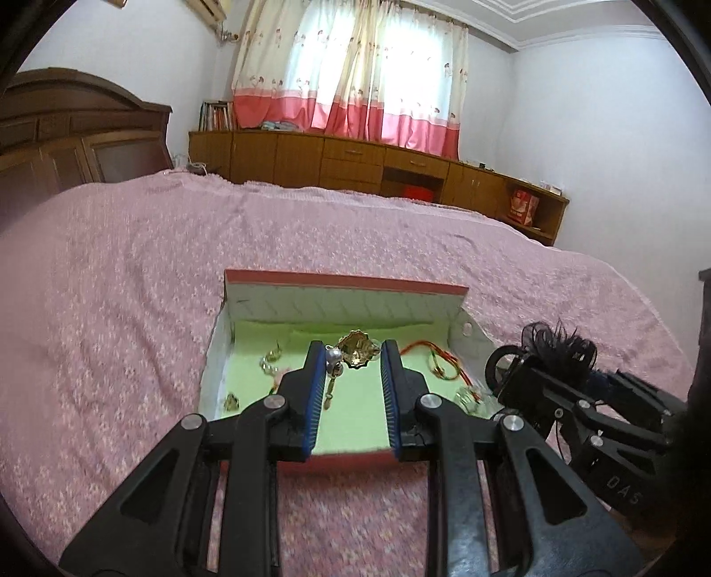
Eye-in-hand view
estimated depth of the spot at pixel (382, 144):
7 feet
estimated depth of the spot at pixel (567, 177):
5 feet
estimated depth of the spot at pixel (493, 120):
8 feet
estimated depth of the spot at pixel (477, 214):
4 feet
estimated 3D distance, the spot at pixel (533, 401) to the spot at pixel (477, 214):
5 feet
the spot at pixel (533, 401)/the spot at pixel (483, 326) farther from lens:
The spot at pixel (483, 326)
